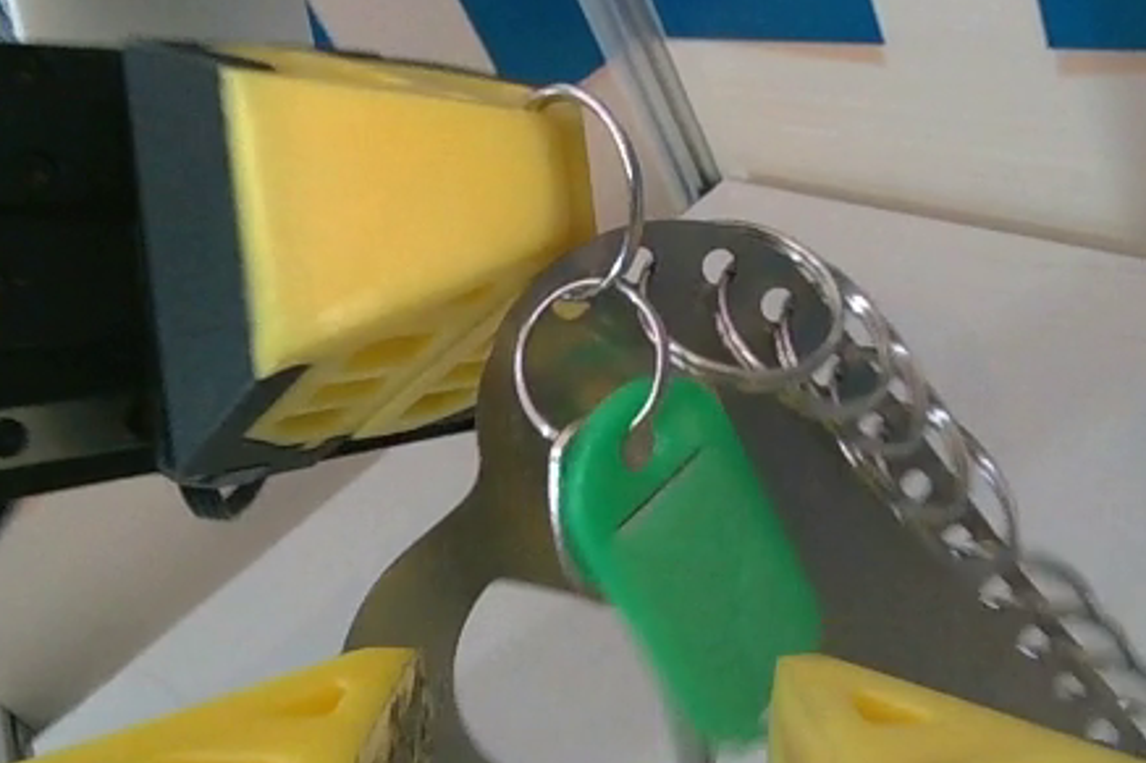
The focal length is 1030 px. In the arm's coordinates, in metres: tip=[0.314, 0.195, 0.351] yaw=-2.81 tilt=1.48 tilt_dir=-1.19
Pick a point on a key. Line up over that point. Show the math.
Key: at (683, 551)
Spot straight below the gripper: below the picture
Gap right in the picture ≈ 0.008 m
Gap up in the picture ≈ 0.017 m
Picture right, in the arm's axes = (cos(yaw), sin(yaw)) = (cos(-2.81), sin(-2.81)) = (-0.946, -0.326)
Picture up, in the arm's axes = (-sin(yaw), cos(yaw)) = (0.326, -0.946)
Move = gap right × picture right + gap up × picture up = 0.008 × (-0.946, -0.326) + 0.017 × (0.326, -0.946) = (-0.002, -0.019) m
New position = tip + move = (0.314, 0.195) + (-0.002, -0.019) = (0.312, 0.176) m
Length of the move = √((-0.002)² + (-0.019)²) = 0.019 m
Lined up before the move (within 0.02 m)? 0.019 < 0.02, so yes
